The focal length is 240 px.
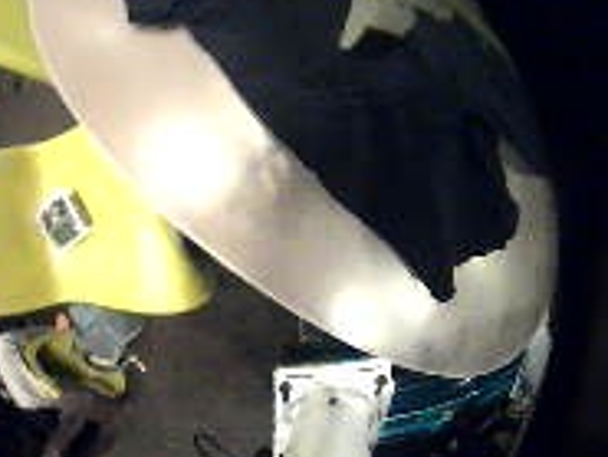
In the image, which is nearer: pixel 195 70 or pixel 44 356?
pixel 195 70

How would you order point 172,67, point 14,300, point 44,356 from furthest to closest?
point 44,356, point 14,300, point 172,67

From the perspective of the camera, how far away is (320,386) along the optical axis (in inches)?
10.12

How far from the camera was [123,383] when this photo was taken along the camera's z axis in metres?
0.986

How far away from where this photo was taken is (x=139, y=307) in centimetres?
48.4

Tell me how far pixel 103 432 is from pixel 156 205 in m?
1.444

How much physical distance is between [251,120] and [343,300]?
0.139 meters

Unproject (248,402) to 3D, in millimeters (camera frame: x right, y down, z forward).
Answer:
(-164, 837, 1087)

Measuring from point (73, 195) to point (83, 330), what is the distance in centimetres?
78.5

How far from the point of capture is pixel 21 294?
0.314m

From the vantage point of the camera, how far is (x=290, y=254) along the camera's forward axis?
0.609ft

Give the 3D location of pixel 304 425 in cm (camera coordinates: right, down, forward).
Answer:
(2.9, 19.2, 23.2)

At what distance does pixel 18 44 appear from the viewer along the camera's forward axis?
16.2 centimetres

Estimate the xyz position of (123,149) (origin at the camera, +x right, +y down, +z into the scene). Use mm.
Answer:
(-133, -71, 160)

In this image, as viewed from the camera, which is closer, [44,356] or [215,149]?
[215,149]

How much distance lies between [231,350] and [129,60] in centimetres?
113.4

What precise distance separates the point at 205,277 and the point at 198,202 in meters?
0.466

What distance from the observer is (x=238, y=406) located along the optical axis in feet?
3.559

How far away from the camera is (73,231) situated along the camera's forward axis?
1.413ft

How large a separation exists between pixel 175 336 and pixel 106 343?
0.338 meters

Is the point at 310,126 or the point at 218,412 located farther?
the point at 218,412

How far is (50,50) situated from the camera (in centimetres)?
13.2

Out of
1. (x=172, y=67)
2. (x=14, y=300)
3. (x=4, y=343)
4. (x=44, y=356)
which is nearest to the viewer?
(x=172, y=67)
